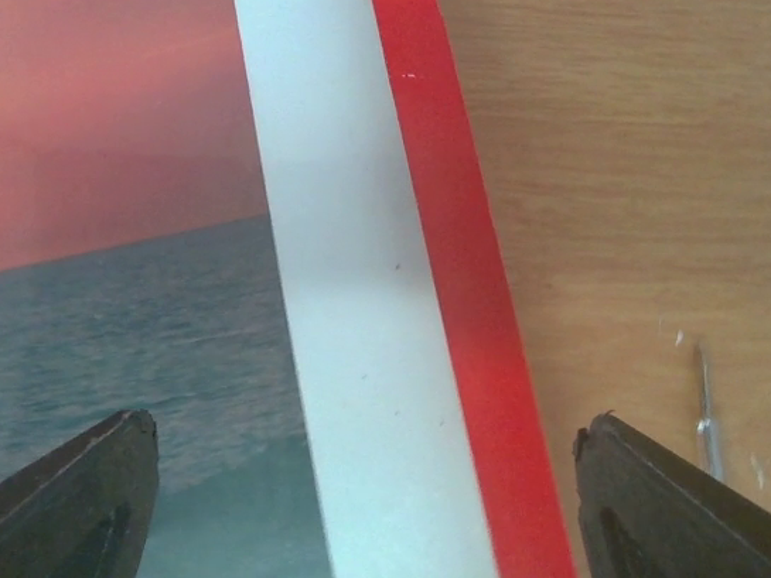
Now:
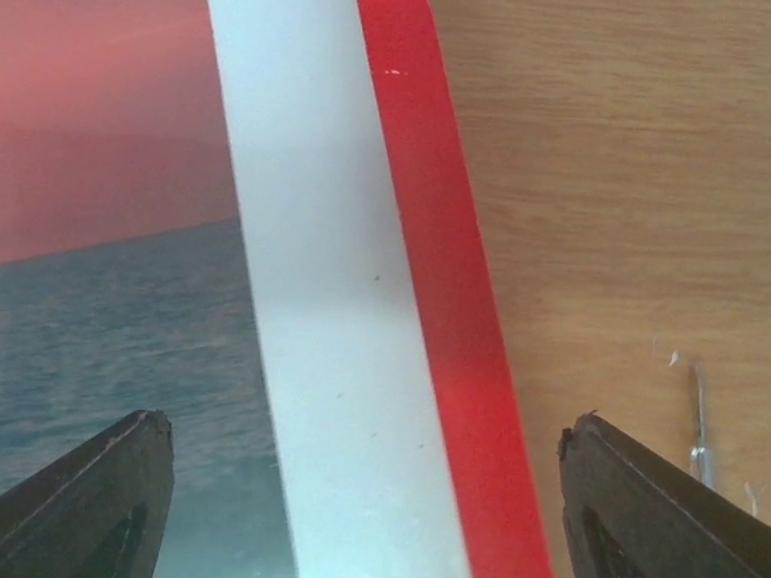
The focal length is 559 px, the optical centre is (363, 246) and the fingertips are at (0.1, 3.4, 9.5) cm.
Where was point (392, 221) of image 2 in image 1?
[411, 213]
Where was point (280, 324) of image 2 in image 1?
[308, 309]
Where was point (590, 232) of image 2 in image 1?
[596, 221]
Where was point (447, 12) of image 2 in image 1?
[458, 20]
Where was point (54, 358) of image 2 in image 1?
[99, 347]
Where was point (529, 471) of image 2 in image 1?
[545, 446]
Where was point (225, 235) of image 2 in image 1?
[256, 230]
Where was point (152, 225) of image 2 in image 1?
[187, 222]
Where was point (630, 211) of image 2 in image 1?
[633, 201]
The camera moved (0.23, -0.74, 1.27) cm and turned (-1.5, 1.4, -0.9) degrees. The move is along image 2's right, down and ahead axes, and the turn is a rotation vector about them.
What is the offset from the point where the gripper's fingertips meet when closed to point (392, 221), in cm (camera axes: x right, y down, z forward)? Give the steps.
Same point in image 1: (411, 213)
Lens distortion: small
Corrected for the turn = (411, 213) rotated by (1.5, -1.4, 0.9) degrees = (398, 199)
Parallax in y = 199 − 221 = -22 px
Pixels from centre = 199 − 246 = -47 px
Depth = (focal length × move down − pixels from centre × move ahead) / parallax = (559 × (-0.74) − (-47) × 1.27) / (-22) = (-413.66 − (-59.69)) / (-22) = -353.97 / (-22) = 16.1 cm
Right of the camera = (x − centre x) × depth / focal length = (392 − 363) × 16.1 / 559 = 0.8 cm
Down from the camera = (y − centre y) × depth / focal length = (221 − 246) × 16.1 / 559 = -0.7 cm
Offset = (right, down, depth) − fingertips = (0.8, -0.7, 16.1) − (0.1, 3.4, 9.5) = (0.7, -4.1, 6.6) cm
Would closing now pinch that exact spot? no
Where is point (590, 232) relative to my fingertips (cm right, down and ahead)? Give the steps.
Same point in image 1: (596, 221)
Lens distortion: small
Corrected for the turn = (596, 221) rotated by (1.5, -1.4, 0.9) degrees = (581, 210)
Parallax in y = 210 − 232 = -22 px
Pixels from centre = 210 − 246 = -36 px
Depth = (focal length × move down − pixels from centre × move ahead) / parallax = (559 × (-0.74) − (-36) × 1.27) / (-22) = (-413.66 − (-45.72)) / (-22) = -367.94 / (-22) = 16.7 cm
Right of the camera = (x − centre x) × depth / focal length = (590 − 363) × 16.7 / 559 = 6.8 cm
Down from the camera = (y − centre y) × depth / focal length = (232 − 246) × 16.7 / 559 = -0.4 cm
Offset = (right, down, depth) − fingertips = (6.8, -0.4, 16.7) − (0.1, 3.4, 9.5) = (6.7, -3.8, 7.2) cm
Would closing now pinch that exact spot? no
